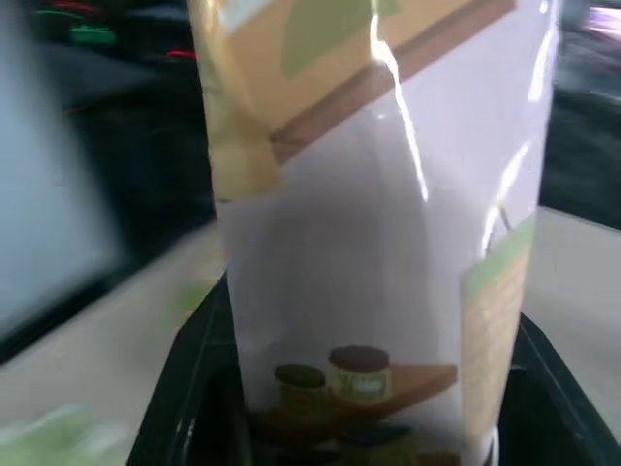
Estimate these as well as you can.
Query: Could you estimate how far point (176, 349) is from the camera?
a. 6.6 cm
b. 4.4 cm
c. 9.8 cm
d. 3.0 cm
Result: a
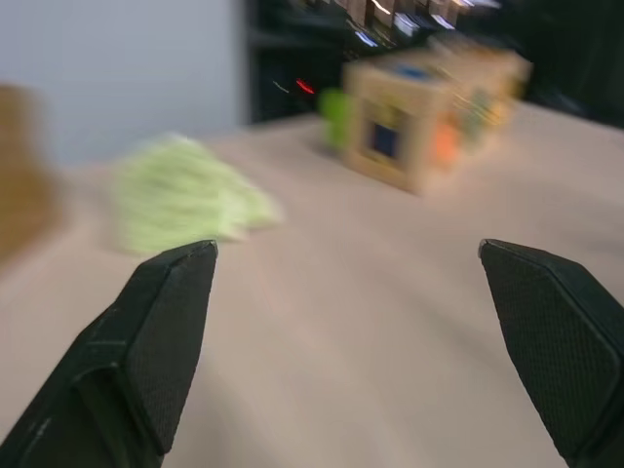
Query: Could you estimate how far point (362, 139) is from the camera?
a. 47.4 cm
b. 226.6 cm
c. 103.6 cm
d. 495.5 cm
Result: a
